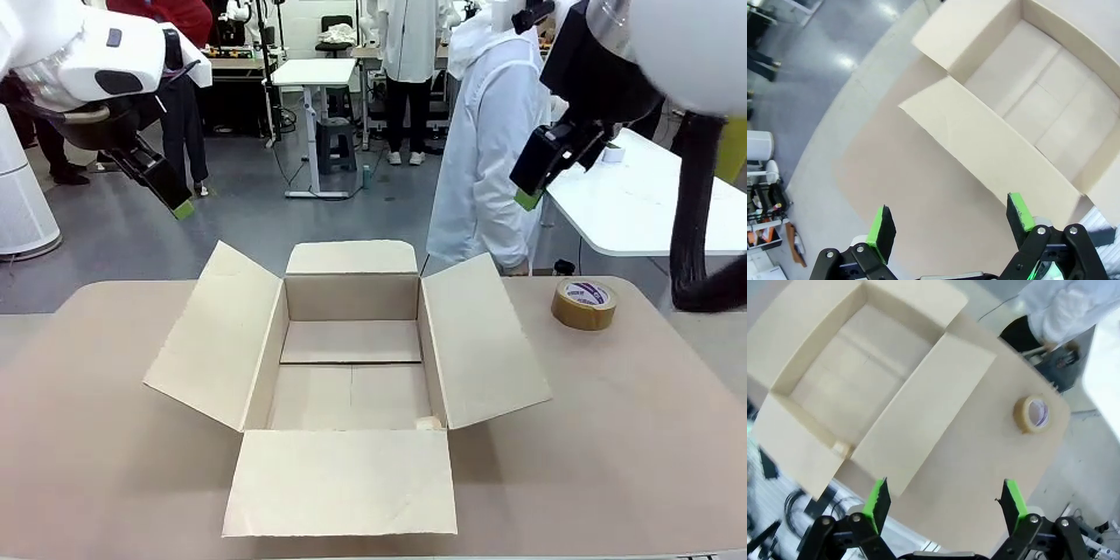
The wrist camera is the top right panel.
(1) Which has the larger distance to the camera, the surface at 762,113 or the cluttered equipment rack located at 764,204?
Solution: The surface at 762,113.
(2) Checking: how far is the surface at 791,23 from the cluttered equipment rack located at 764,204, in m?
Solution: About 2.72 m.
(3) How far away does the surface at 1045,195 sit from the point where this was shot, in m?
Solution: About 0.30 m.
